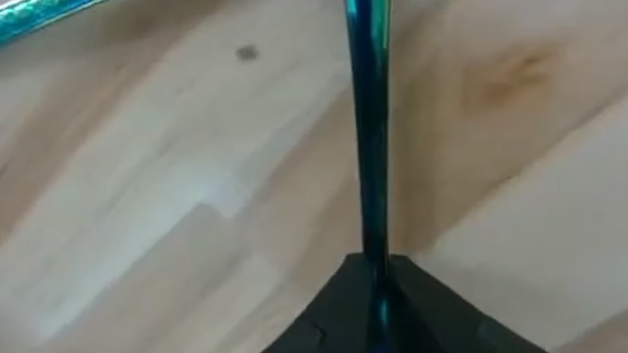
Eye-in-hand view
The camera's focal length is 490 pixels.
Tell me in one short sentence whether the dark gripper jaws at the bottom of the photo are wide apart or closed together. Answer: The dark gripper jaws are closed together.
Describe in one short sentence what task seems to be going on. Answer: The gripper seems to be picking up or moving a slender, shiny blue-green object over a wooden surface.
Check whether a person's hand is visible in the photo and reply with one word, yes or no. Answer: No
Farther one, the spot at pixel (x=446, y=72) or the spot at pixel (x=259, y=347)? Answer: the spot at pixel (x=259, y=347)
